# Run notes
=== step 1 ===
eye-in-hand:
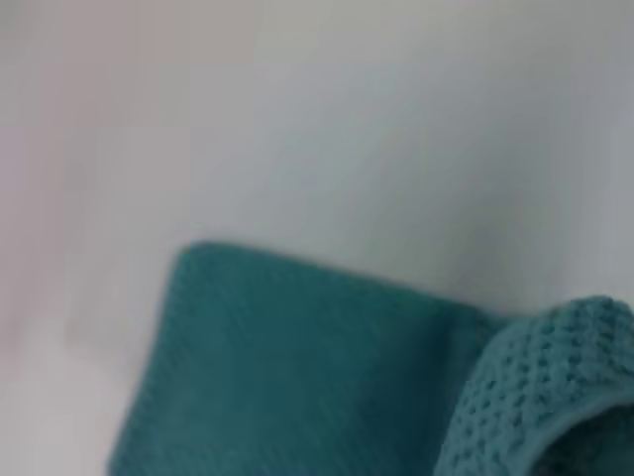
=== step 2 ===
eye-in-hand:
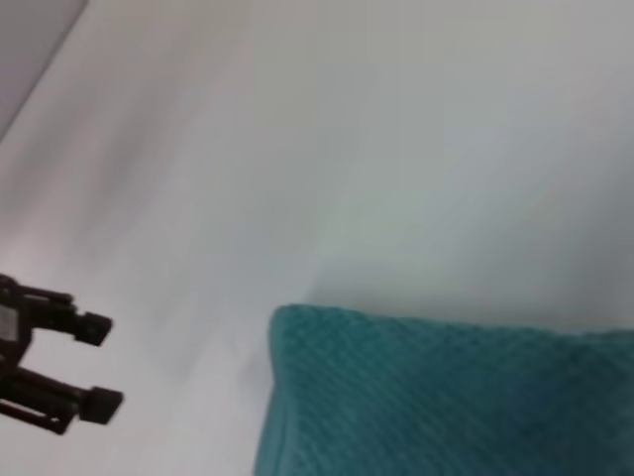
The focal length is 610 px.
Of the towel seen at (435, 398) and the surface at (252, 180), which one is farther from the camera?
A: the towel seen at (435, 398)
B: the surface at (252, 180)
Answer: B
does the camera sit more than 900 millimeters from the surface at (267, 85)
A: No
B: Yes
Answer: A
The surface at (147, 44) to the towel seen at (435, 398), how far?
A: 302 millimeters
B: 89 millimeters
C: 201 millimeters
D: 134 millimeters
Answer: A
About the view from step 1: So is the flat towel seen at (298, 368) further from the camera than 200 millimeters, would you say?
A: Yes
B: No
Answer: A
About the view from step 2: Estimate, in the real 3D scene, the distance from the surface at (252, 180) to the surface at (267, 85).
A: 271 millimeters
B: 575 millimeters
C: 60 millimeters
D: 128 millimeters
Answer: C
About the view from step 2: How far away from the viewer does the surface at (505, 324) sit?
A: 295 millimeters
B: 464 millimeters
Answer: A
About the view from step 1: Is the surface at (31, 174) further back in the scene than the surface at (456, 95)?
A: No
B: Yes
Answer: B
